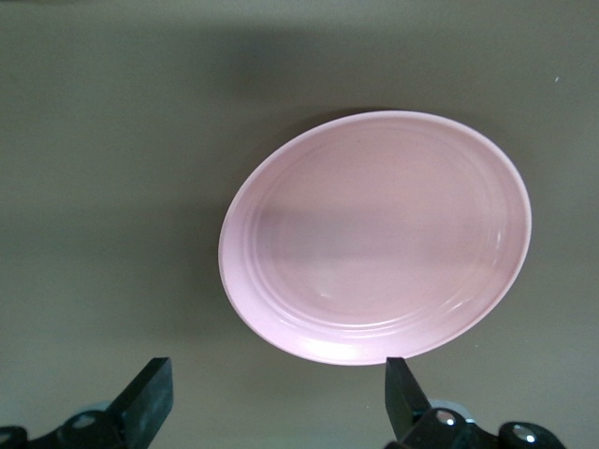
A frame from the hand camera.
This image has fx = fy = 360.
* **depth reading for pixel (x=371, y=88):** 199 mm.
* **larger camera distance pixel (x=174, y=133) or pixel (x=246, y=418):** Pixel (x=246, y=418).
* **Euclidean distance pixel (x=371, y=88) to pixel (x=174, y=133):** 114 mm.
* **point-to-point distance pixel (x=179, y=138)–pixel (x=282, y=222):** 80 mm.
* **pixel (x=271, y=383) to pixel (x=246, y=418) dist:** 62 mm.
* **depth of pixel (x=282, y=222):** 235 mm.
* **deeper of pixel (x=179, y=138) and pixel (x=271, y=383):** Pixel (x=271, y=383).
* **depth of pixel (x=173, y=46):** 184 mm.
